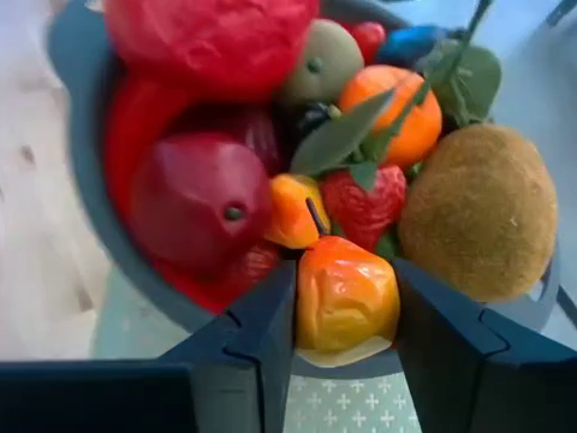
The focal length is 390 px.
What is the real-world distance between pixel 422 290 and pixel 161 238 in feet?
0.262

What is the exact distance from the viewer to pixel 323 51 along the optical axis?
0.584 ft

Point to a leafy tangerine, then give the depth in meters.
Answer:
(393, 114), 0.140 meters

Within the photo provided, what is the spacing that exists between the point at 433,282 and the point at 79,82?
14.3 cm

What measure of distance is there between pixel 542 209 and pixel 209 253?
0.377ft

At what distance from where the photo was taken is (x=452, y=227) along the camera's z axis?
13.2 cm

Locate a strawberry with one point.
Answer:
(366, 207)

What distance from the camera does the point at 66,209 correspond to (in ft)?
1.139

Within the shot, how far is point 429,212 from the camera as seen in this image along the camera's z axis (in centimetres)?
13.6

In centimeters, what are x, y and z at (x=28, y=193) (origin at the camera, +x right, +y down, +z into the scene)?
(-22.1, -2.0, 34.5)

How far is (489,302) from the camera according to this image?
139 millimetres

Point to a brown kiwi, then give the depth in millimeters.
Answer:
[477, 211], 130 millimeters

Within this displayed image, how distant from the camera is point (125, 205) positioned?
136mm

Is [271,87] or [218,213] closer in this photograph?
[218,213]

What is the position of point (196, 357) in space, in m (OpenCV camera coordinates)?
(-0.014, 0.021, 0.059)

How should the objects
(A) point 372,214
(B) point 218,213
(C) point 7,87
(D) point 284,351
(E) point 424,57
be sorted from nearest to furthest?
(D) point 284,351
(B) point 218,213
(A) point 372,214
(E) point 424,57
(C) point 7,87

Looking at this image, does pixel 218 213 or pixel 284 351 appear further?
pixel 218 213

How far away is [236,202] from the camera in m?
0.121

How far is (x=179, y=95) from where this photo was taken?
0.521 ft

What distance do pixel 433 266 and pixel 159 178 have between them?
0.096 meters

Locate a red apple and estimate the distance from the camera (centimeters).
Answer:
(201, 197), 12.0 centimeters

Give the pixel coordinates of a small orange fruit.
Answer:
[344,295]
